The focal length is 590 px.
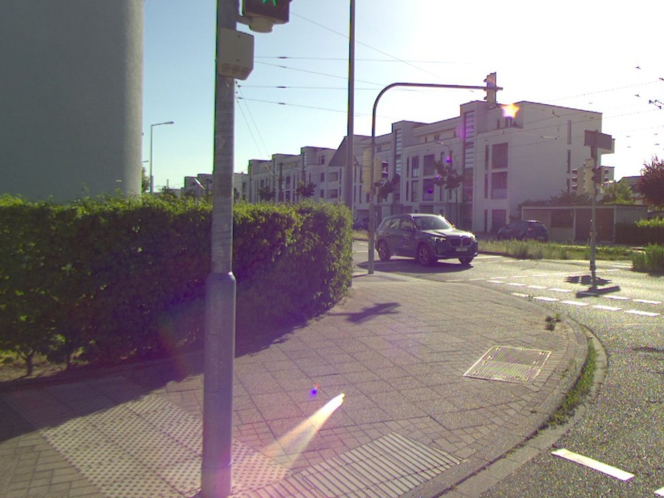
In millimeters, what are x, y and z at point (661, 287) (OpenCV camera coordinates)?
(7278, 783, 11118)

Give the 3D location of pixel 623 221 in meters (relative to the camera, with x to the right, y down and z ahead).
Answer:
(21.38, -1.72, 36.81)

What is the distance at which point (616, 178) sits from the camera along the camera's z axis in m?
72.7

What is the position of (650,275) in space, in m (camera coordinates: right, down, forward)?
(8.42, 0.65, 13.34)

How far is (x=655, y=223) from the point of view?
112ft

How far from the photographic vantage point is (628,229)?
36.5 m

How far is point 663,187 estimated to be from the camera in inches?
1601

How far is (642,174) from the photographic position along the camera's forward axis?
42162 mm

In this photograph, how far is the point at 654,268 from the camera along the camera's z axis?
49.6 ft

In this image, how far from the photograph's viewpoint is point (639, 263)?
53.1 ft

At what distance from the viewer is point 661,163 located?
142 ft

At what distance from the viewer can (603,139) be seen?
58057 millimetres
